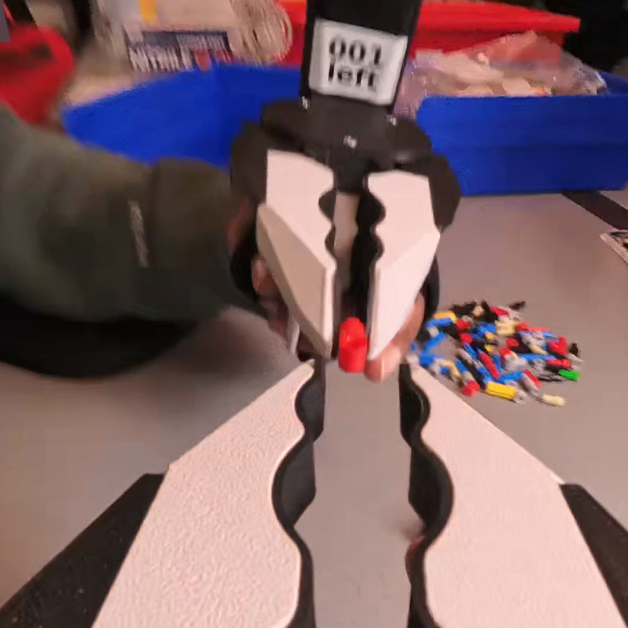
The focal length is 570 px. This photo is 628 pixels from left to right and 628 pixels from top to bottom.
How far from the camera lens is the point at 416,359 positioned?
1.224ft

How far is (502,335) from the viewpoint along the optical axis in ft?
1.323

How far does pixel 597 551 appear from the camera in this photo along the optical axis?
7.2cm

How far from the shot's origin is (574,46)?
11.454 feet

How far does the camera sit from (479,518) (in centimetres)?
8.0

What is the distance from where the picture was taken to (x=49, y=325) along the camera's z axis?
1.284 ft

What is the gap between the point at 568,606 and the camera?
0.064 metres

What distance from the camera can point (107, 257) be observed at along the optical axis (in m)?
0.383
